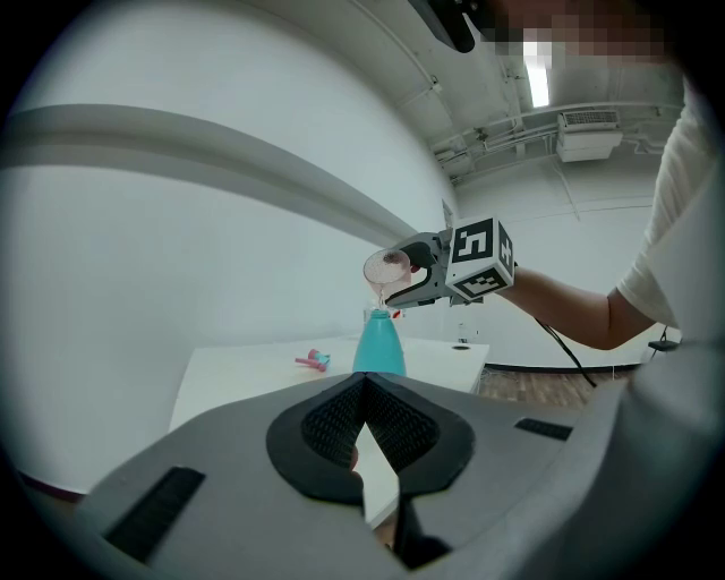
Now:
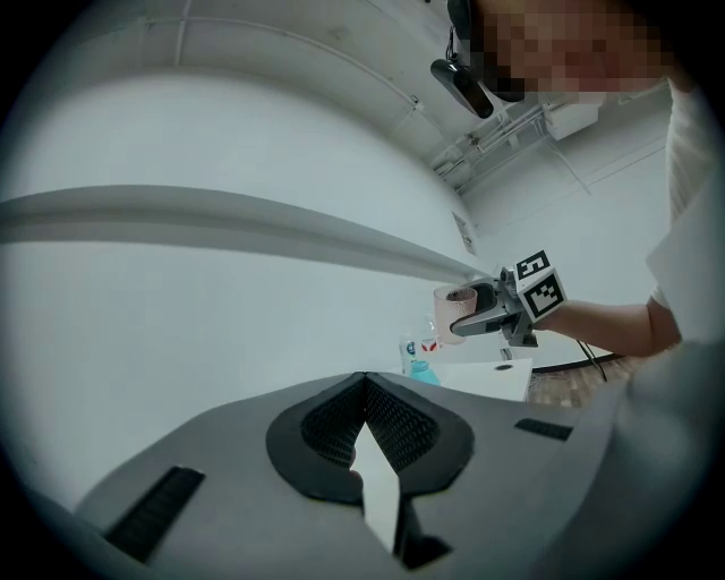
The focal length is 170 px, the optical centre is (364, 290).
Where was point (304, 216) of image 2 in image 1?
[290, 163]
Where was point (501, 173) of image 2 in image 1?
[498, 176]
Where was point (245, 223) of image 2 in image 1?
[226, 160]
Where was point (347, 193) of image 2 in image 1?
[340, 150]
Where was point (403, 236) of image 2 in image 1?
[388, 207]
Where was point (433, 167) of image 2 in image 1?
[434, 151]
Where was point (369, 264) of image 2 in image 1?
[348, 228]
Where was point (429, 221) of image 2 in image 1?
[417, 200]
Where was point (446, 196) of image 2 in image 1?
[440, 183]
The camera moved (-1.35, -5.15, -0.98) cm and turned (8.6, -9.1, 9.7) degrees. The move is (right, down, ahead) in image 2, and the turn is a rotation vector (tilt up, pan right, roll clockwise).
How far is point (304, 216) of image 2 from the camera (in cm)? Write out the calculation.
Same point in image 1: (290, 163)
Lens distortion: too large to triangulate
Depth by eye: about 70.7 cm
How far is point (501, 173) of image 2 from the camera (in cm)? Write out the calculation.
Same point in image 1: (498, 176)
Lens distortion: too large to triangulate
Depth by eye: about 192.4 cm
